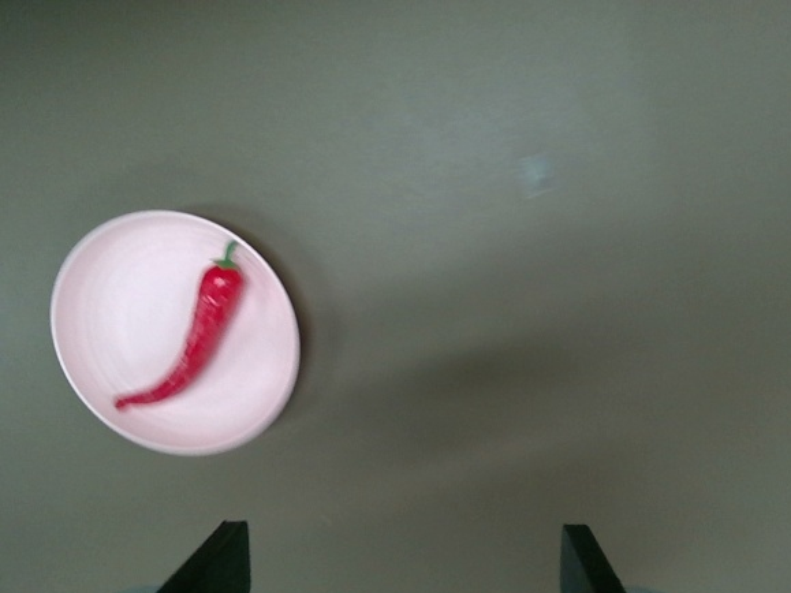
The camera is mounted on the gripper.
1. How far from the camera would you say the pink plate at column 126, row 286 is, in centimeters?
42.9
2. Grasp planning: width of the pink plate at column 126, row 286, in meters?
0.202
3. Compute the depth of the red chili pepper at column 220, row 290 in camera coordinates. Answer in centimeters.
41.1
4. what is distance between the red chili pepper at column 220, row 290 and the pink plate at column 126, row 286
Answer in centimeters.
8.7
